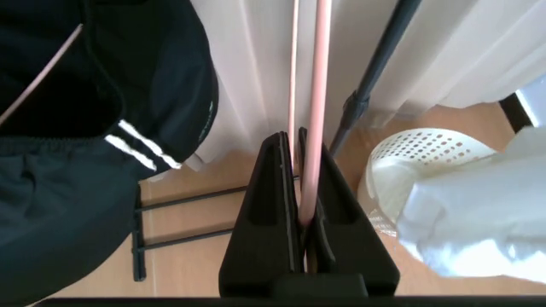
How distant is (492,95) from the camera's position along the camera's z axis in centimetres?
123.5

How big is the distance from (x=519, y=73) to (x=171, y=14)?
4.182 ft

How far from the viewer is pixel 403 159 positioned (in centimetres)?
119.9

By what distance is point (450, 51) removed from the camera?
822 millimetres

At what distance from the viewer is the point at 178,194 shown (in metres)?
1.259

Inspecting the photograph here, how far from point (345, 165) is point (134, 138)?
1038mm

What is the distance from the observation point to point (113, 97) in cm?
31.0

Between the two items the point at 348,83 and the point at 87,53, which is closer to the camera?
the point at 87,53

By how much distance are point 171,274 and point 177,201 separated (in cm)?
29.9

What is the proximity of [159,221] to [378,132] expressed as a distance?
108.2 centimetres

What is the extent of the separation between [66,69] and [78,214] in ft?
0.607

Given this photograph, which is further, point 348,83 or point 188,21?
point 348,83

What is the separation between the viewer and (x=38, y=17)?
0.903 ft

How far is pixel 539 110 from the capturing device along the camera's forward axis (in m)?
1.129

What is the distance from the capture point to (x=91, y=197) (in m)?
0.365

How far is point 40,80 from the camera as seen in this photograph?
0.904 feet

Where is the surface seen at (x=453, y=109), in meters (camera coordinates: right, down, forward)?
(0.879, -0.209, 1.318)

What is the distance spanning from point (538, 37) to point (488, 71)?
0.597 ft

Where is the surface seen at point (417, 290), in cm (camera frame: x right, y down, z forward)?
(57.5, 53.2, 106.9)

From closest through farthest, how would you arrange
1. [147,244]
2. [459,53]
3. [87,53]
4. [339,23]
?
1. [87,53]
2. [339,23]
3. [459,53]
4. [147,244]

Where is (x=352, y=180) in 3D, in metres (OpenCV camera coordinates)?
(0.369, 0.119, 1.232)

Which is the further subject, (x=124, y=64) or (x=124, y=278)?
(x=124, y=278)

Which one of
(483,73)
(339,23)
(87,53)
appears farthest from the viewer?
(483,73)
